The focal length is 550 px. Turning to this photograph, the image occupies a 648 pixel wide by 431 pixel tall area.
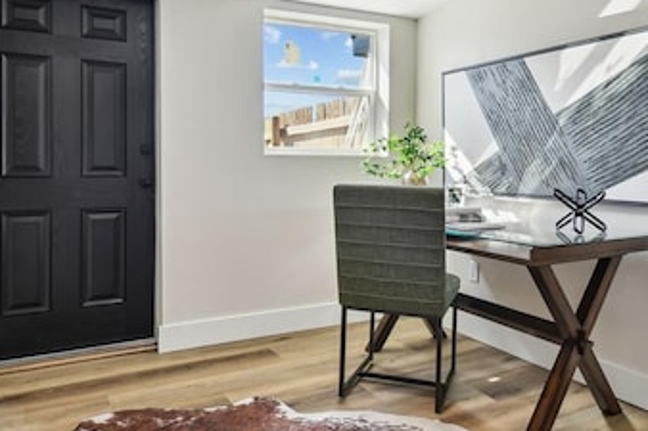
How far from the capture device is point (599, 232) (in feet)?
7.57

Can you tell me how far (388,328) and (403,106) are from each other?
1622 mm

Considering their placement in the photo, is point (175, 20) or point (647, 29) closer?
point (647, 29)

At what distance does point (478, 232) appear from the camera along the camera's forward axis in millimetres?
2521

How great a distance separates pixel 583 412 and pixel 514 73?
171cm

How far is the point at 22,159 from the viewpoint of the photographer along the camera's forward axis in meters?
3.01

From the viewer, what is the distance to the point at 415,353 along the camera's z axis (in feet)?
10.2

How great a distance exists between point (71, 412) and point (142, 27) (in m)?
2.03

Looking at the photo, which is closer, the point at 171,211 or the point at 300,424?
the point at 300,424

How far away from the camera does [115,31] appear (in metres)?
3.13

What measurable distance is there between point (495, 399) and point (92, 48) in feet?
9.09

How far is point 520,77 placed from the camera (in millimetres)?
2830

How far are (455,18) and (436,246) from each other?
180 cm

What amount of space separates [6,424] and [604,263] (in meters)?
2.56

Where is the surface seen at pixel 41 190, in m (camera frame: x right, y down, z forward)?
(-1.49, -0.15, 3.07)

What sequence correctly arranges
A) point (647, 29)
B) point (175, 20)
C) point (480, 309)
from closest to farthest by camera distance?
point (647, 29) < point (480, 309) < point (175, 20)

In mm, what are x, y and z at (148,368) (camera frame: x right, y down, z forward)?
(-891, 780, 3020)

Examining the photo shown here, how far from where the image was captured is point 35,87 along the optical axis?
9.82ft

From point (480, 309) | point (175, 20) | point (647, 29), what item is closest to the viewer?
point (647, 29)

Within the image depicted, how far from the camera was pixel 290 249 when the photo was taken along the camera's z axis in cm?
354

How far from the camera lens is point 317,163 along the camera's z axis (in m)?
3.56

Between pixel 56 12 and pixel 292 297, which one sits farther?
pixel 292 297

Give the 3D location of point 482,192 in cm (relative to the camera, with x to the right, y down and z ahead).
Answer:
(96, -14, 321)
